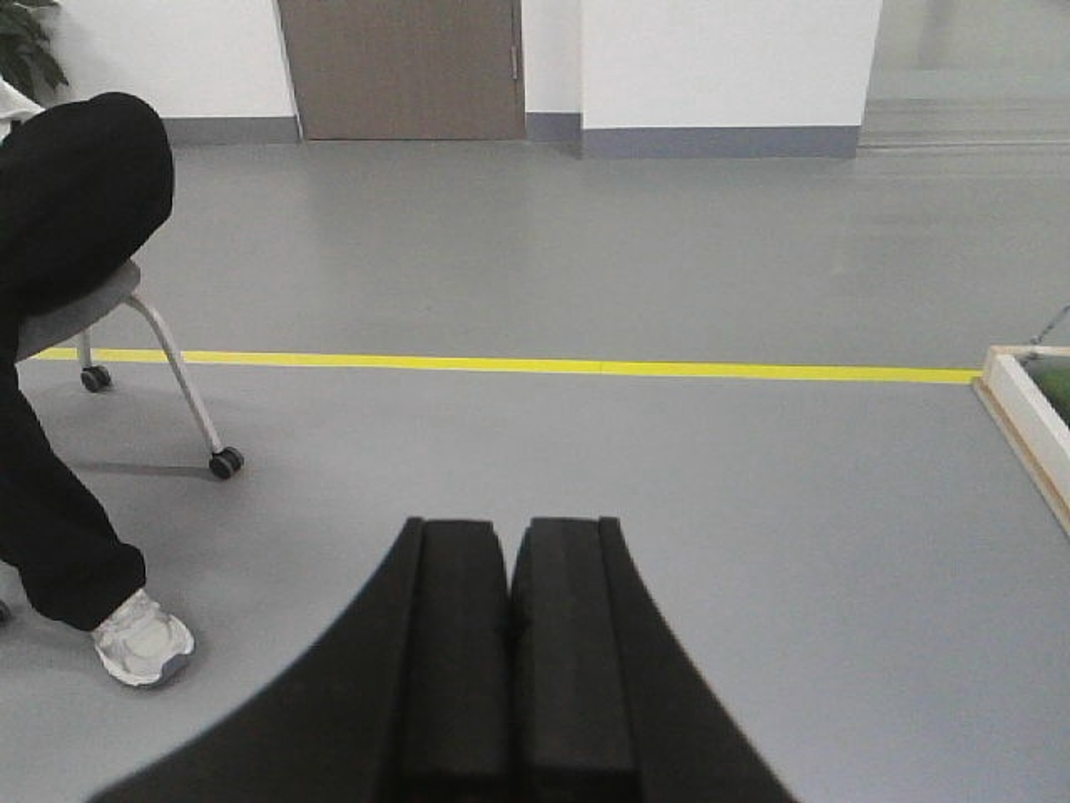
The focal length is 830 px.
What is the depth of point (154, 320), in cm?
145.9
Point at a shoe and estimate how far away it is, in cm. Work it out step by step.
Pixel: (142, 643)
Endpoints: (113, 612), (172, 676)
Span in pixels = √((172 − 113)² + (676 − 612)²) = 87 px
Real span ≈ 12.7 cm
Distance = focal length × real span ÷ span in pixels = 830 × 12.7 ÷ 87 = 121.2 cm
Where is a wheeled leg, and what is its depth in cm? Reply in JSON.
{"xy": [228, 460], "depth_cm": 155.9}
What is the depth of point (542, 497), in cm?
147.4
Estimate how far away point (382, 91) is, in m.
3.316
